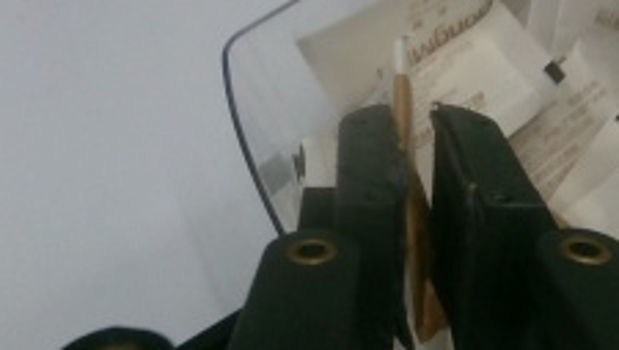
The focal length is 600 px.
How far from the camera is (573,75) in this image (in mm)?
129

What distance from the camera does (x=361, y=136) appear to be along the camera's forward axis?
9.6 cm

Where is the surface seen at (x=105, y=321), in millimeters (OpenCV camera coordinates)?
(-54, 38, 169)

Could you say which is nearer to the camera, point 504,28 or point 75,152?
point 504,28

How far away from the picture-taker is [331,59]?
147mm

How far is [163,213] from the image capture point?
7.19 inches

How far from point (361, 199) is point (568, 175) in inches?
2.55

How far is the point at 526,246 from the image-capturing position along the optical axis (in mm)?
72

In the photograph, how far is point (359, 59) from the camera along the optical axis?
0.151 metres

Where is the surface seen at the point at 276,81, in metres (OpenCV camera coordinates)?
(-0.008, -0.023, 0.142)

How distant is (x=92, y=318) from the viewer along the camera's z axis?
0.169 meters

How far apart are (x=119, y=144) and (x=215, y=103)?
3.3cm

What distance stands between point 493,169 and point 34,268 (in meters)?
0.145

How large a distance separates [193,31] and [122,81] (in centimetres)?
3.1

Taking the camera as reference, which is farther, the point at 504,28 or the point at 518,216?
the point at 504,28

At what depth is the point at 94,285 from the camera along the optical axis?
174 millimetres

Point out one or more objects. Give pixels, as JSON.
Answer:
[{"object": "pinched sachet", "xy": [408, 197]}]

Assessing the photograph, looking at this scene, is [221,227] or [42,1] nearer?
[221,227]
